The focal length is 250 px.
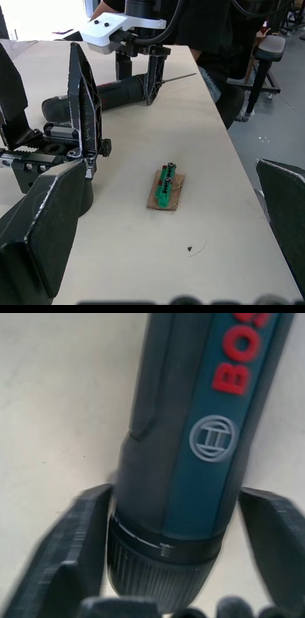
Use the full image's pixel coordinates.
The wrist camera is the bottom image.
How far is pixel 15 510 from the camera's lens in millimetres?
108

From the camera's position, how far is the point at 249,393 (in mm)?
62

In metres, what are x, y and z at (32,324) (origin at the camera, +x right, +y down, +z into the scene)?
(-0.038, -0.045, 0.081)

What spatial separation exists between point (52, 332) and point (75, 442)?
3.7 cm

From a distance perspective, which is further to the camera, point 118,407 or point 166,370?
point 118,407

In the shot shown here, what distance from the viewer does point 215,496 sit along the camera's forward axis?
0.07 metres

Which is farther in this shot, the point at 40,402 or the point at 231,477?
the point at 40,402

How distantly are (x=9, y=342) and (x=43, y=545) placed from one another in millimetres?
67

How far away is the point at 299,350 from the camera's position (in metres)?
0.08

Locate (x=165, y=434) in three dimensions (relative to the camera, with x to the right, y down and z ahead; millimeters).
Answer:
(3, -8, 65)

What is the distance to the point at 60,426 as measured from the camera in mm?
93

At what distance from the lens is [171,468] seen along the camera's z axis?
0.07 m

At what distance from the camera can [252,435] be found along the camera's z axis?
72 mm

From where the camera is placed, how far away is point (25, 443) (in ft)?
0.32

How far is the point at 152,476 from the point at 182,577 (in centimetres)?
3.4
